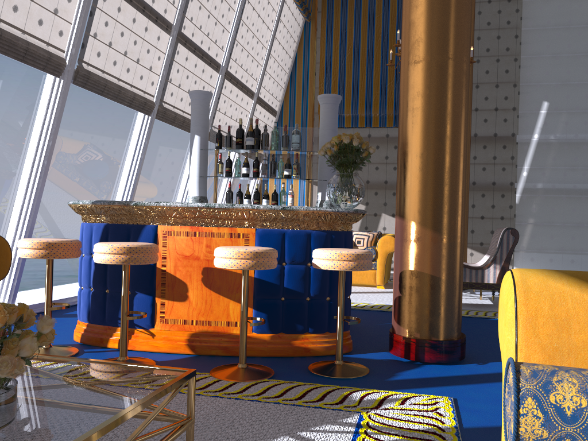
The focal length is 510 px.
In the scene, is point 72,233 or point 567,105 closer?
point 567,105

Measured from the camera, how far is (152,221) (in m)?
3.63

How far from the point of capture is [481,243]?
9.48 m

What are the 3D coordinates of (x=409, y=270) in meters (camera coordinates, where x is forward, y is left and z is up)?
(3.59, -0.73, -0.32)

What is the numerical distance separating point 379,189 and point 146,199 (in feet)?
68.9

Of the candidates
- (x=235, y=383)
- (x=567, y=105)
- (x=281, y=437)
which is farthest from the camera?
(x=567, y=105)

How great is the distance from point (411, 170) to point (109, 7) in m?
3.32

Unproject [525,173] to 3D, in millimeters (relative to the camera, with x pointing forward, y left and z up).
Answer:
(9174, -3965, 951)

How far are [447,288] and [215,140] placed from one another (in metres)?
2.66

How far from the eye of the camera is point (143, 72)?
5615 mm

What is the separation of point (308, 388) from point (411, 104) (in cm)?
206

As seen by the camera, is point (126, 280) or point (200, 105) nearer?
point (126, 280)

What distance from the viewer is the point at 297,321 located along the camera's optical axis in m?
3.61

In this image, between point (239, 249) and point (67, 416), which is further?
point (239, 249)

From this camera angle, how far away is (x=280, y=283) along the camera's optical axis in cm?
359

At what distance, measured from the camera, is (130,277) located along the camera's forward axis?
3.65 metres

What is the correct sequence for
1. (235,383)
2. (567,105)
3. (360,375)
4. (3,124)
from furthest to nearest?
1. (3,124)
2. (567,105)
3. (360,375)
4. (235,383)

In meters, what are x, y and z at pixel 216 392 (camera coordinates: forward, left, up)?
(2.77, 0.48, -0.91)

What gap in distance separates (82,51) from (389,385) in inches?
155

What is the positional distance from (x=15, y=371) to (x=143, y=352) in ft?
7.63

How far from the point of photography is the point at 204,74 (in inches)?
273

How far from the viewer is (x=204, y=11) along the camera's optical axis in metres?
6.48

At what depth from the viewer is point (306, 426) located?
7.69ft
